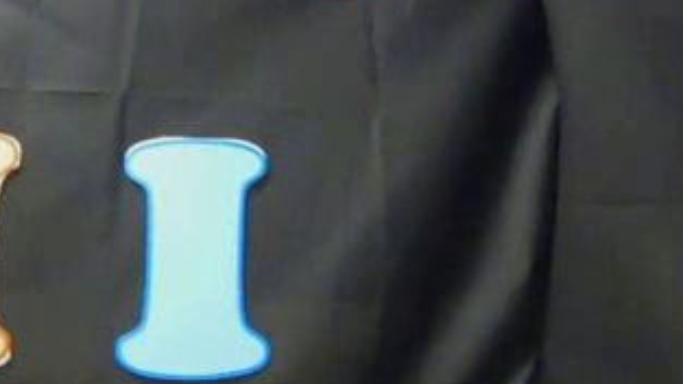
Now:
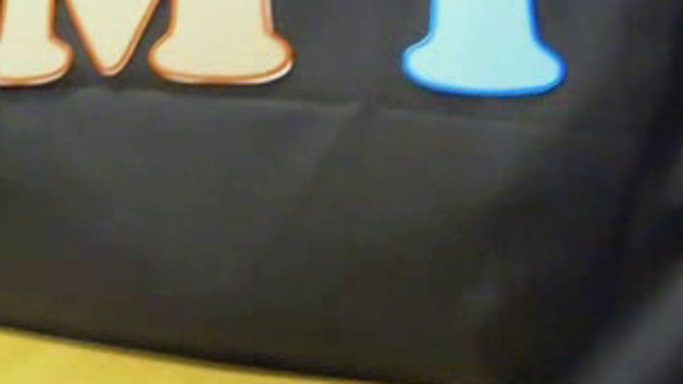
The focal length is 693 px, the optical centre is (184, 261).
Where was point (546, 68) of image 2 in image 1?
[252, 351]
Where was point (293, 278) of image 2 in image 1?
out of view
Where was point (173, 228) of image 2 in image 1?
out of view
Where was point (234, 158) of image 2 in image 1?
out of view
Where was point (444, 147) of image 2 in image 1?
out of view
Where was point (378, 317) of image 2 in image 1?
out of view
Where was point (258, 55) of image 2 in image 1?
out of view
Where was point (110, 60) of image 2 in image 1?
out of view
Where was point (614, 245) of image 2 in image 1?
out of view
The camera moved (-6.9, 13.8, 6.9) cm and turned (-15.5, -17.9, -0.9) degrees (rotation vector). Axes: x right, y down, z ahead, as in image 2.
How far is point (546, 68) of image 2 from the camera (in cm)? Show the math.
In image 1: (252, 351)
Lens distortion: too large to triangulate
Estimated depth ≈ 64.4 cm
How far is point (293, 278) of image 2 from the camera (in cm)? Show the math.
In image 1: out of view, so can't triangulate
Estimated depth ≈ 74.4 cm
